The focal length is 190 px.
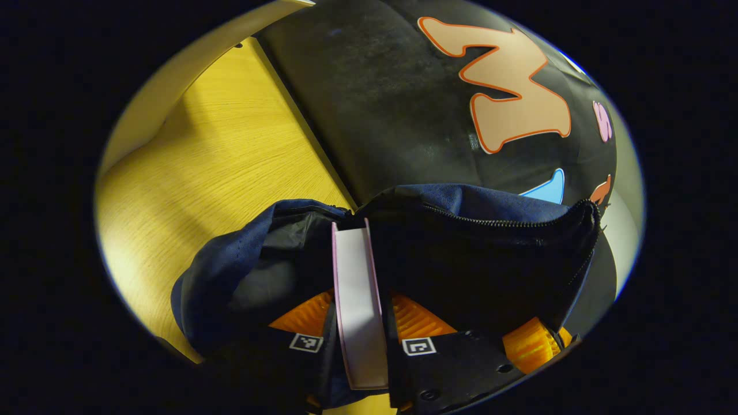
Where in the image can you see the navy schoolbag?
(461, 248)

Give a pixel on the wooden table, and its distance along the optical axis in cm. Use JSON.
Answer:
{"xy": [218, 150], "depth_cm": 15.6}

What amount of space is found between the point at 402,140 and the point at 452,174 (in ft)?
0.450

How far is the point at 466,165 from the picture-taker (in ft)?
1.118

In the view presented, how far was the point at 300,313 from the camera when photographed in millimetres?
94

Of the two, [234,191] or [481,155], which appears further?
[481,155]

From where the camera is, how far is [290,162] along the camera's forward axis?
286 millimetres

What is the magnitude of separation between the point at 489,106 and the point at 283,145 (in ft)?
1.263

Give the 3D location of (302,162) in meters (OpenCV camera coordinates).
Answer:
(-0.123, -0.102, 0.317)

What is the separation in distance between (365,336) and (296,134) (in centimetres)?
37.4

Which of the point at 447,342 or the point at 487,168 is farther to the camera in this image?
the point at 487,168

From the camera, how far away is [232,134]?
17.7cm

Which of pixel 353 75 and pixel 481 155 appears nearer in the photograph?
pixel 353 75

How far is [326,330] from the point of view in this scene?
0.079 m

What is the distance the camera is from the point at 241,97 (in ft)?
0.610

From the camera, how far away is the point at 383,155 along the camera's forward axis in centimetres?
35.3

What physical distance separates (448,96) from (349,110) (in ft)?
0.601

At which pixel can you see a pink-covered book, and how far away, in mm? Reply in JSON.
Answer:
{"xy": [356, 300], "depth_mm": 112}

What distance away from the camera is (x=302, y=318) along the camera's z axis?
0.088 meters

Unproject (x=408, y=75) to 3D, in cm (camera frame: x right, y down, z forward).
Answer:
(6.6, -26.1, 22.6)
